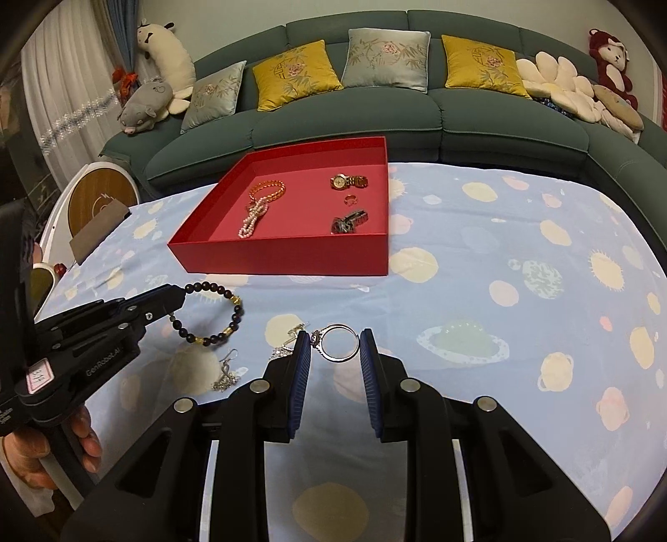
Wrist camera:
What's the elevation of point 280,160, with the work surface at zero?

2.5 centimetres

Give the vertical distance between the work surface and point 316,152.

3.0 centimetres

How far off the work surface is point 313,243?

4.0 centimetres

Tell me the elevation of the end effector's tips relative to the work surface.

5.8 centimetres

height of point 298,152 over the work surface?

3.4 centimetres

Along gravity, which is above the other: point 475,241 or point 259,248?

point 259,248

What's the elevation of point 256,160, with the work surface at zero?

3.3 centimetres

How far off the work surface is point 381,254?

2.8 centimetres

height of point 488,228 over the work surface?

0.0 centimetres

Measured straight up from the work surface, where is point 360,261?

1.8 centimetres

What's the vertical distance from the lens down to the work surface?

17.6 centimetres

